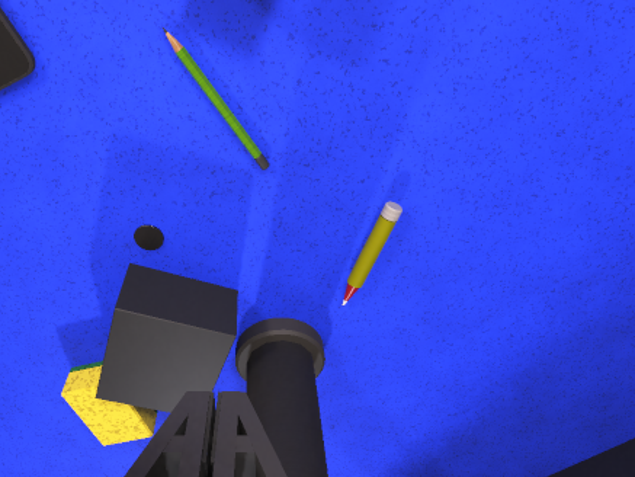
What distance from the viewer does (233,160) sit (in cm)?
38.1

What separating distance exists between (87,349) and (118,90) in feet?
0.880

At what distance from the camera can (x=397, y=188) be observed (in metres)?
0.411

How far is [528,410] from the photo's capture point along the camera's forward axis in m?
0.595

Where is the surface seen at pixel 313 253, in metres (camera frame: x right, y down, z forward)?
(-0.005, 0.014, 0.438)

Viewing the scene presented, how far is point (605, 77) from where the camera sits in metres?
0.382

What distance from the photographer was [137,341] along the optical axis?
0.391 meters

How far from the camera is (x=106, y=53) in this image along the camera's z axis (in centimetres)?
32.9

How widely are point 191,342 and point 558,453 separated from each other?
20.45 inches

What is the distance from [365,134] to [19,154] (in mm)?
261

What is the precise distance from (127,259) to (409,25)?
285 millimetres

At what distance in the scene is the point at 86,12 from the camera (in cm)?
31.5

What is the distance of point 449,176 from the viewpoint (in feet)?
1.348

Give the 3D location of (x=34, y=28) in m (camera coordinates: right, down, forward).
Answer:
(-0.184, -0.136, 0.315)
